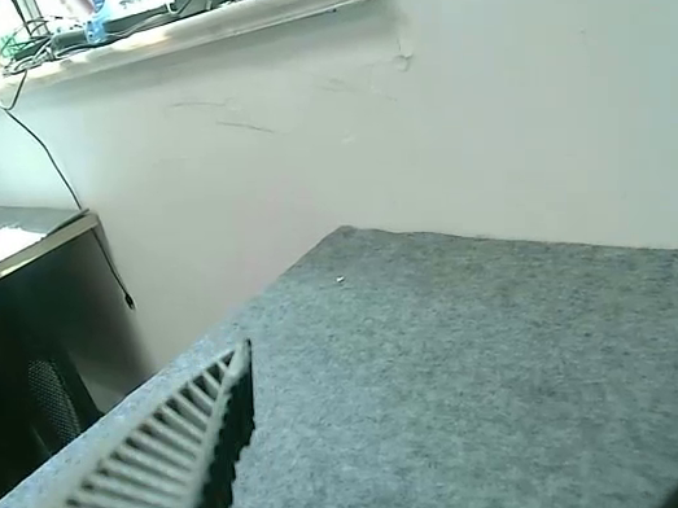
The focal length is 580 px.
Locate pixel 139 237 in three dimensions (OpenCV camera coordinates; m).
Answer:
(-0.353, -0.029, 1.023)

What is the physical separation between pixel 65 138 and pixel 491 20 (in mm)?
804

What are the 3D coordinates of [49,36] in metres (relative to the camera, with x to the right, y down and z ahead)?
(-0.440, -0.331, 0.878)

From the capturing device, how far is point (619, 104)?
45.9 centimetres

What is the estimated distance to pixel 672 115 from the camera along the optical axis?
1.446 feet

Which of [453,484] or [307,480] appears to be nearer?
[453,484]

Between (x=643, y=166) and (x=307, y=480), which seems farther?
(x=643, y=166)

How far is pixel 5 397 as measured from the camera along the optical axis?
1074mm

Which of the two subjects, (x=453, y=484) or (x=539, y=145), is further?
(x=539, y=145)

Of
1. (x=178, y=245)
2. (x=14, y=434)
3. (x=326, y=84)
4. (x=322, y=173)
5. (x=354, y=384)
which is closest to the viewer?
(x=354, y=384)

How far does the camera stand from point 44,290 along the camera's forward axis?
1.24 metres

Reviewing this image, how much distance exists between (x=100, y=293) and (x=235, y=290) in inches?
18.52

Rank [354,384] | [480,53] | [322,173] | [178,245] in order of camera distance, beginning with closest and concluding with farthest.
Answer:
[354,384], [480,53], [322,173], [178,245]

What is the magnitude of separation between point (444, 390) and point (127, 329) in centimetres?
98.0

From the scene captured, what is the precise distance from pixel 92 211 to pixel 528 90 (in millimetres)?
857

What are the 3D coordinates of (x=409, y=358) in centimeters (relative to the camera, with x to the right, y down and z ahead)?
(5.3, 7.9, 44.7)

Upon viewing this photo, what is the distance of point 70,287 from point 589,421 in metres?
1.21

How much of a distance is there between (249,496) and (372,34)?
16.47 inches

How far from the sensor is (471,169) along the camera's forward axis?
0.56 m

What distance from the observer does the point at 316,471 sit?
369 mm

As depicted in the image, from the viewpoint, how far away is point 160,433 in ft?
0.30

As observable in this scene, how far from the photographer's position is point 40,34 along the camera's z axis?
38.62 inches

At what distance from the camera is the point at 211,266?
91.9 centimetres
